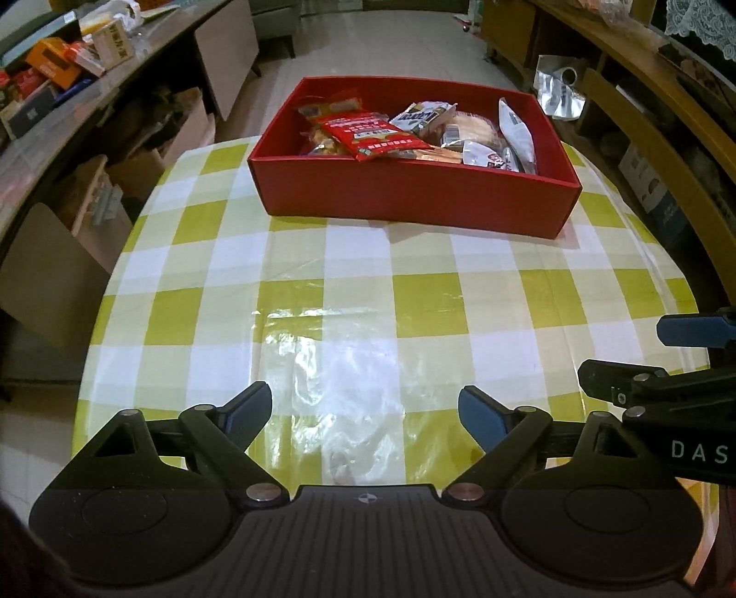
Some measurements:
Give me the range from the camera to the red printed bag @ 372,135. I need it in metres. Approximately 0.261 metres
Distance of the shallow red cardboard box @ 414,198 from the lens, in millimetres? Approximately 278 millimetres
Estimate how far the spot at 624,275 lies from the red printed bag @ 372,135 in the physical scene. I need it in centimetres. Approximately 27.5 centimetres
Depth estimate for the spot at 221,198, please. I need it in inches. Approximately 13.4 inches
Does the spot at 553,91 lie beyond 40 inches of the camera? Nope
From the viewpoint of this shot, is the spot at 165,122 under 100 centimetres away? Yep
